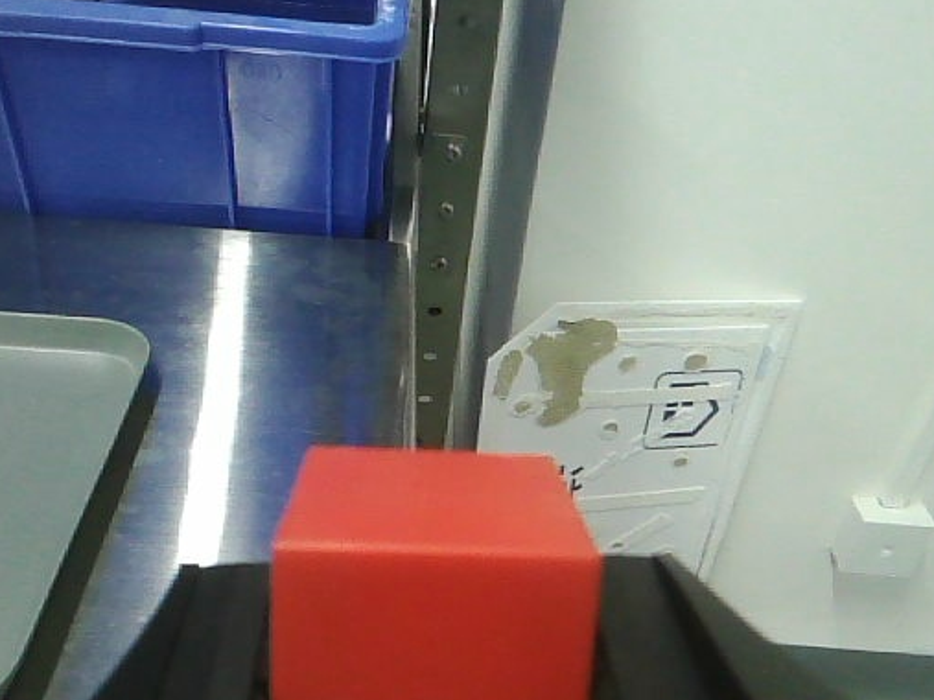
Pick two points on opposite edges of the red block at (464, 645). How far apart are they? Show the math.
Physical size ~ 3.2 cm
Endpoints: (272, 638), (592, 650)
Apparent size = sqrt((592 - 272)**2 + (650 - 638)**2) = 320 px
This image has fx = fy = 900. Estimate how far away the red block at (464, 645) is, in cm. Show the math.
Depth = focal length * physical size / apparent size = 900 * 3.2 / 320 = 9.0 cm
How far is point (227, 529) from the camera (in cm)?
37.4
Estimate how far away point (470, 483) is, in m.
0.110
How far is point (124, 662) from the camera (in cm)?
9.1
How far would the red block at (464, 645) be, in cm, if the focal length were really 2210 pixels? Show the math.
Depth = focal length * physical size / apparent size = 2210 * 3.2 / 320 = 22.1 cm
